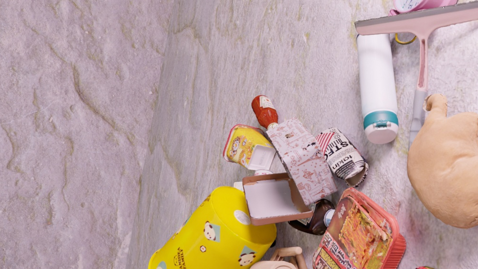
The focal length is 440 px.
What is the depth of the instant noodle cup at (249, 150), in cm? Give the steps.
Edge pixels: (227, 138), (274, 156)
Real size across the view ≈ 14.2 cm
Apparent size = sqrt((274 - 227)^2 + (156 - 138)^2) = 50 px
Distance = focal length * real size / apparent size = 440 * 14.2 / 50 = 125.0 cm
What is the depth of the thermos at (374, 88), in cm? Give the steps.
Edge pixels: (373, 34), (382, 144)
Real size across the view ≈ 20.8 cm
Apparent size = sqrt((382 - 373)^2 + (144 - 34)^2) = 110 px
Distance = focal length * real size / apparent size = 440 * 20.8 / 110 = 83.2 cm
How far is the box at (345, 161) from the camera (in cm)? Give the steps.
Edge pixels: (321, 131), (360, 183)
Real size across the view ≈ 13.3 cm
Apparent size = sqrt((360 - 321)^2 + (183 - 131)^2) = 65 px
Distance = focal length * real size / apparent size = 440 * 13.3 / 65 = 90.0 cm
